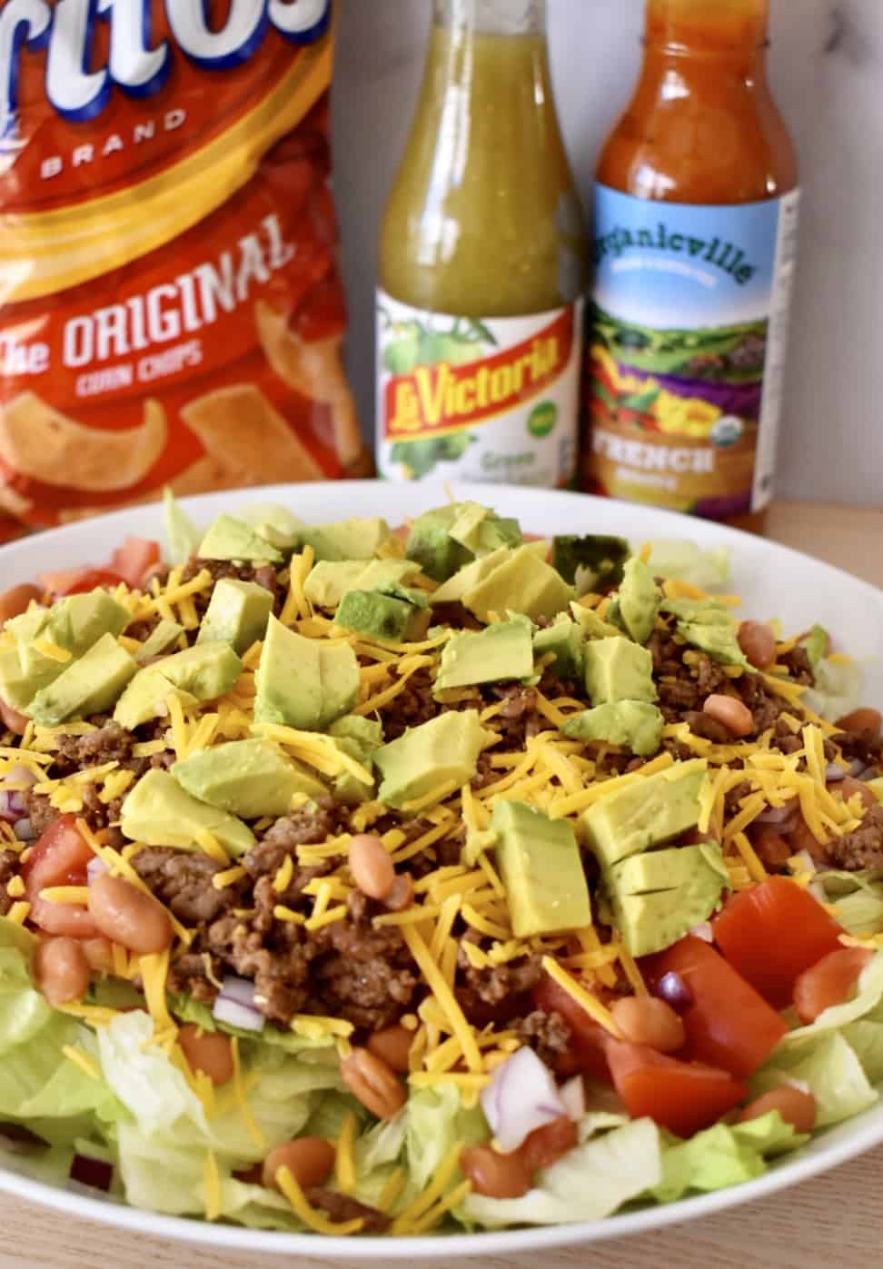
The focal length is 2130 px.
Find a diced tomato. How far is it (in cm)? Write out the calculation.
Location: (719, 1007)
Endpoints: (671, 946), (760, 1064)
Size in pixels = √((760 - 671)² + (1064 - 946)²) = 148 px
True size ≈ 2.5 cm
Distance = focal length × true size / size in pixels = 2130 × 2.5 / 148 = 36.0 cm
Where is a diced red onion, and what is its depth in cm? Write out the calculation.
Location: (520, 1099)
Endpoints: (504, 1153), (533, 1051)
Size in pixels = √((533 - 504)² + (1153 - 1051)²) = 106 px
True size ≈ 1.8 cm
Distance = focal length × true size / size in pixels = 2130 × 1.8 / 106 = 36.2 cm
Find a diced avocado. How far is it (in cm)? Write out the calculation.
Location: (246, 778)
Endpoints: (172, 770), (323, 786)
Size in pixels = √((323 - 172)² + (786 - 770)²) = 152 px
True size ≈ 2.8 cm
Distance = focal length × true size / size in pixels = 2130 × 2.8 / 152 = 39.2 cm
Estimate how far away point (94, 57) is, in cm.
53.5
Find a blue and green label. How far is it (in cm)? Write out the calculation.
Location: (688, 351)
Endpoints: (680, 510), (696, 206)
Size in pixels = √((696 - 680)² + (510 - 206)²) = 304 px
True size ≈ 7.8 cm
Distance = focal length × true size / size in pixels = 2130 × 7.8 / 304 = 54.7 cm
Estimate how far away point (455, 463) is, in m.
0.56
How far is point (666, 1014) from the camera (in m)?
0.36
